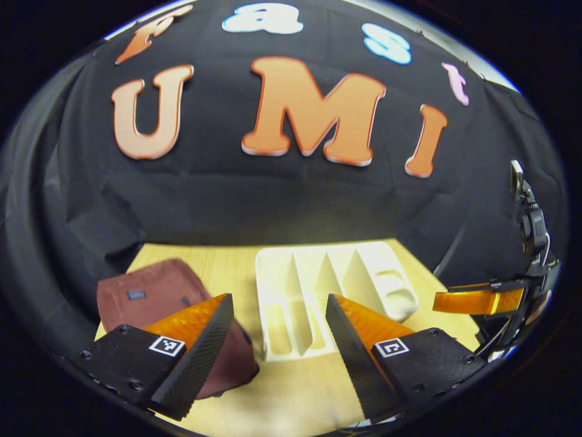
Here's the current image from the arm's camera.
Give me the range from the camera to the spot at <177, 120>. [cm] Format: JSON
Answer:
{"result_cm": 37.1}
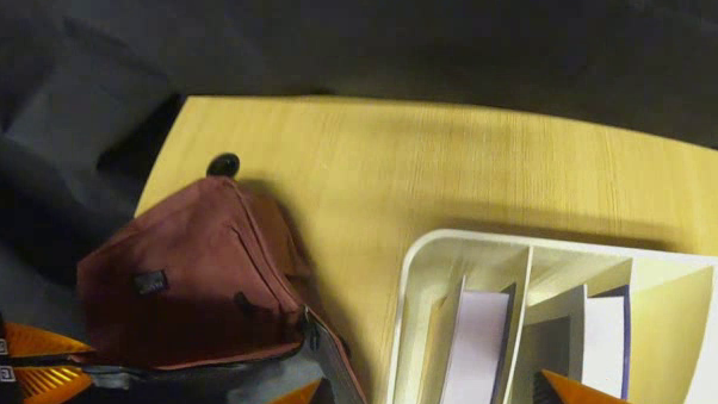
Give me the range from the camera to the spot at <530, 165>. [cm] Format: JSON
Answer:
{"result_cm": 46.1}
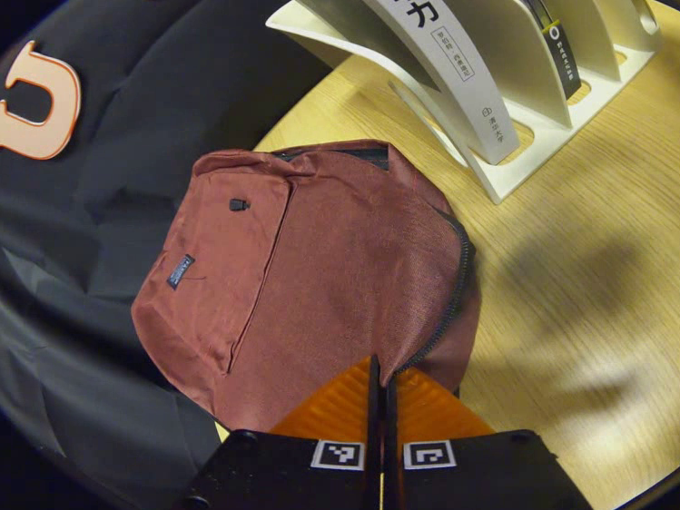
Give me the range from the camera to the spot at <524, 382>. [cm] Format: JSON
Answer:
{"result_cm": 15.1}
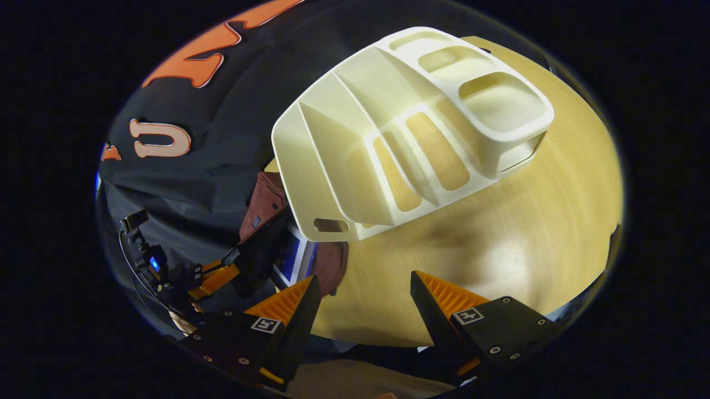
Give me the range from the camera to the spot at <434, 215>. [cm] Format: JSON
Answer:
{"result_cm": 27.0}
